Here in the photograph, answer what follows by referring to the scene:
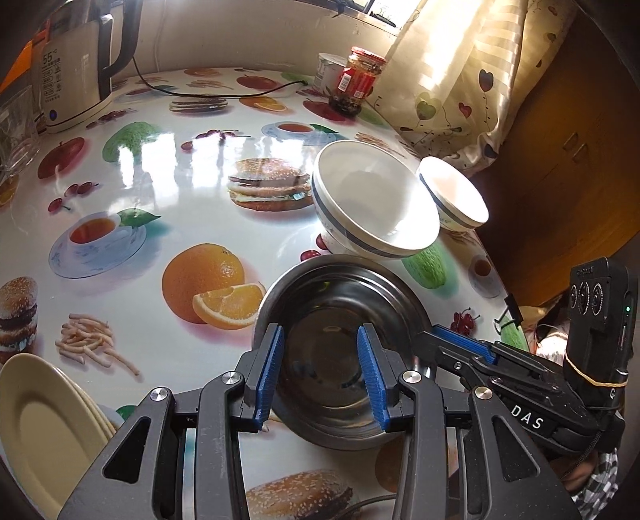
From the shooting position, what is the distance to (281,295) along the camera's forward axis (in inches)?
5.63

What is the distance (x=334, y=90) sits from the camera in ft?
1.208

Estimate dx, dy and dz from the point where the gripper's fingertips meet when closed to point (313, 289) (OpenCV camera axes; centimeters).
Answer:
(-0.3, -2.1, 3.4)

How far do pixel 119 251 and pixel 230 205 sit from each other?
0.109 m

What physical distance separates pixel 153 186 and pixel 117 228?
0.056m

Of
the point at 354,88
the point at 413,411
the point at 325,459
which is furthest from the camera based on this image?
the point at 354,88

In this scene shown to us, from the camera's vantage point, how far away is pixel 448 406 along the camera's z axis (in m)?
0.063

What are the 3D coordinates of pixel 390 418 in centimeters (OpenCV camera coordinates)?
(2.2, 4.6, 6.3)

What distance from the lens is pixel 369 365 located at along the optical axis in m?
0.092

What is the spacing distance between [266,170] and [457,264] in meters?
0.259

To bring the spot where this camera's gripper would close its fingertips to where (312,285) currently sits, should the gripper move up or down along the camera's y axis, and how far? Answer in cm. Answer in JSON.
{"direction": "up", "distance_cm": 2.4}

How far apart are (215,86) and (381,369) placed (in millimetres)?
486

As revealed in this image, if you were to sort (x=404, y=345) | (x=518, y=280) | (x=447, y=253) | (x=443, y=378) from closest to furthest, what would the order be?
(x=404, y=345), (x=443, y=378), (x=447, y=253), (x=518, y=280)

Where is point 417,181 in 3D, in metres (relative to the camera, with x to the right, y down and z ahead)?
(0.092, -0.081, 0.205)

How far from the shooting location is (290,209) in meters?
0.230

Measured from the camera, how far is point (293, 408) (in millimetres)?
120

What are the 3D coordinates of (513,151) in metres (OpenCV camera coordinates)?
(0.778, -0.469, 0.661)

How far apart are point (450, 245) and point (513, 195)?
2.573ft

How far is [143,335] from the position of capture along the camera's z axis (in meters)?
0.133

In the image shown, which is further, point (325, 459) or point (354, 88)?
point (354, 88)

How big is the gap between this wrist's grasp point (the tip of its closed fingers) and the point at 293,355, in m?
0.044

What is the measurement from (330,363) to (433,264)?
17.3cm

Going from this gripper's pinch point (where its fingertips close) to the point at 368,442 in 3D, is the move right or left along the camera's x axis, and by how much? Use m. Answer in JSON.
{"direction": "right", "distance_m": 0.029}

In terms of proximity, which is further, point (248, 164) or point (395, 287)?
point (248, 164)

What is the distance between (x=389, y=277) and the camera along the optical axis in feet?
0.579

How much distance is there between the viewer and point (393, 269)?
0.237 meters

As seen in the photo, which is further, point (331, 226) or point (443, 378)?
point (443, 378)
